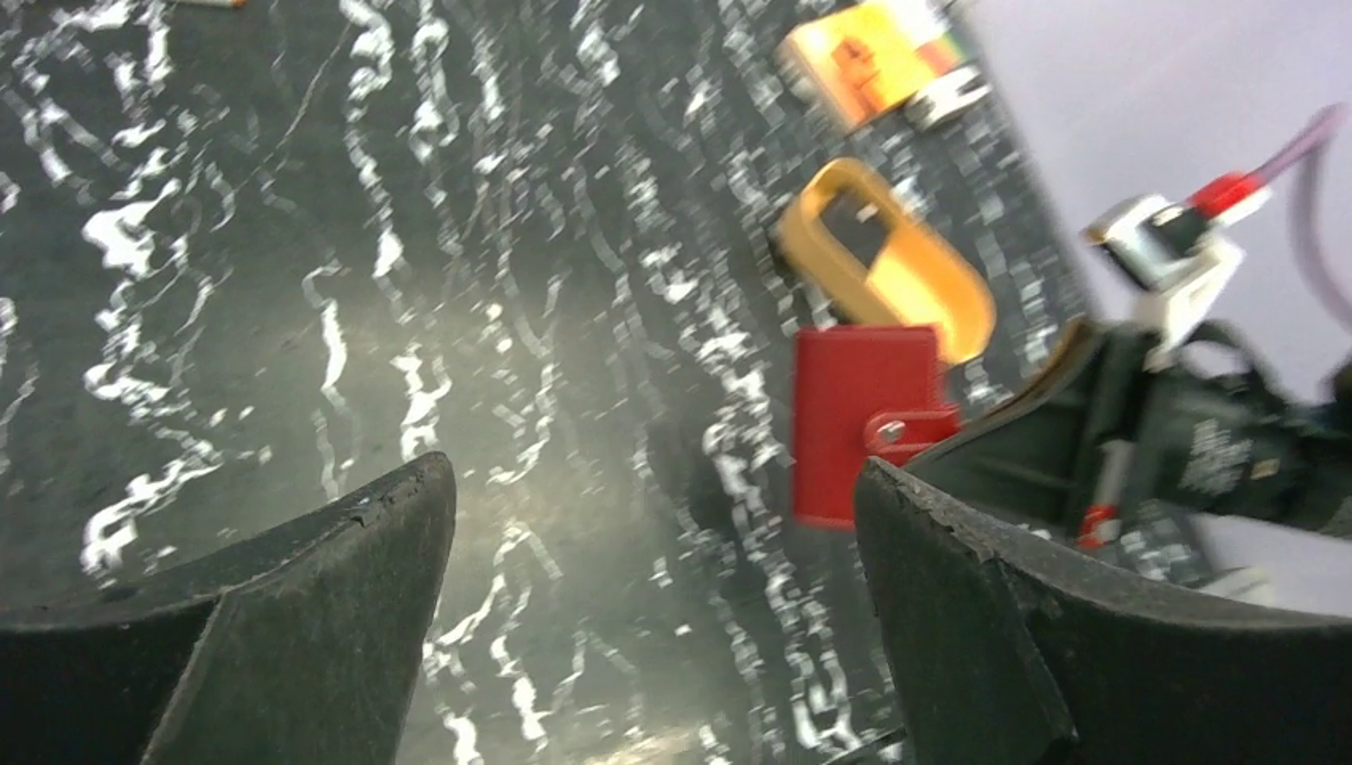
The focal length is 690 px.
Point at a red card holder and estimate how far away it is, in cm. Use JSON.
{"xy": [871, 407], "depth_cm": 34.8}
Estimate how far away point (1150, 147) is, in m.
0.717
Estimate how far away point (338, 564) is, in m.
0.096
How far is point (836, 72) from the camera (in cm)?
64.0
